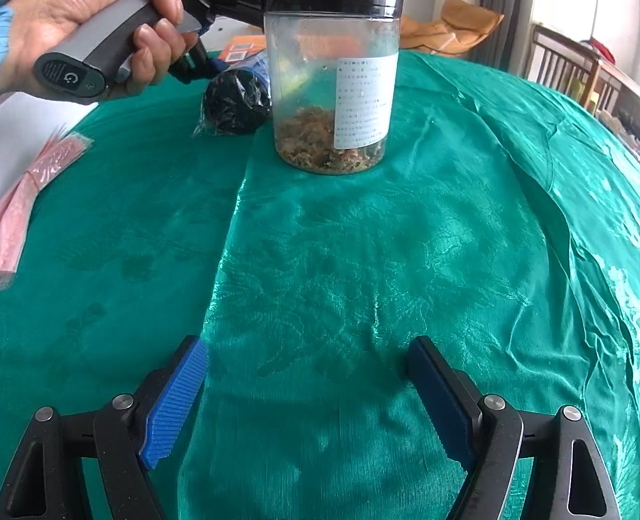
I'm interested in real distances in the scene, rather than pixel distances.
[request] Measure the straight-line distance from the spot at pixel column 478, row 377 to the spot at pixel column 365, row 399.
[reply] around 2.1 inches
[request] Depth estimate for the spot at pixel column 365, row 399, please.
[reply] around 4.4 inches
[request] How far is the spot at pixel column 459, row 211 from me, looking through this camera?
[reply] around 7.1 inches
[request] what's the real distance the spot at pixel column 133, row 142 to the spot at pixel column 340, row 24
[reply] around 9.0 inches
[request] Need to know if the spot at pixel column 241, row 173 is further from the camera than the spot at pixel column 340, row 24. Reply YES or NO.
[reply] YES
